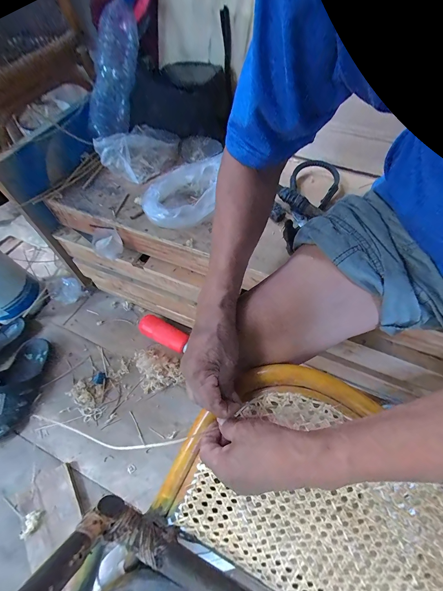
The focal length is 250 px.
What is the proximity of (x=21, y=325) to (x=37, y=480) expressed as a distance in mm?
383

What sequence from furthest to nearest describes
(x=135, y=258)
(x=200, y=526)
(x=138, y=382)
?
1. (x=138, y=382)
2. (x=135, y=258)
3. (x=200, y=526)

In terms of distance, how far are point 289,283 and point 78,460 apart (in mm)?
575

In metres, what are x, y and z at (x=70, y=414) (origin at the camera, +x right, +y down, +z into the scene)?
(-0.347, 0.279, 0.569)

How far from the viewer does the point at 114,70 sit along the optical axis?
1.853 ft

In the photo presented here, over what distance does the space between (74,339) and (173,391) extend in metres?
0.308

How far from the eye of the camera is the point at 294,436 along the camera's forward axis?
207mm

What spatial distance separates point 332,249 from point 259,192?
117 mm

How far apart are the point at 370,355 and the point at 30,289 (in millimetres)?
825

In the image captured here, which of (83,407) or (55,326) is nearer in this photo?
(83,407)

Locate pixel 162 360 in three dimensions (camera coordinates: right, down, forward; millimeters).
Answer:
(-144, 167, 617)

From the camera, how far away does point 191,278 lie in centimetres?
50.8

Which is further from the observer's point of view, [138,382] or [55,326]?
[55,326]

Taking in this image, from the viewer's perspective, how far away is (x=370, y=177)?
22.51 inches

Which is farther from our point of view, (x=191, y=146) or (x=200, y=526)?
(x=191, y=146)

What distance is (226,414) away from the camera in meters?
0.259

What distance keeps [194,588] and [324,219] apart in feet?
1.600

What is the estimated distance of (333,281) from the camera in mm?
313

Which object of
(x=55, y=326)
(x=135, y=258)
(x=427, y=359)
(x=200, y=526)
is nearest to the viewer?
(x=200, y=526)

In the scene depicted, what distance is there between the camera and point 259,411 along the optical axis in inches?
11.57

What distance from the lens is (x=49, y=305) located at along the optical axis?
2.380 ft

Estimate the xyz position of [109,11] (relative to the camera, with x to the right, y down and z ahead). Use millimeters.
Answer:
(-208, -528, 533)

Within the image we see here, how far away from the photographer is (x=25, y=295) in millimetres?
688
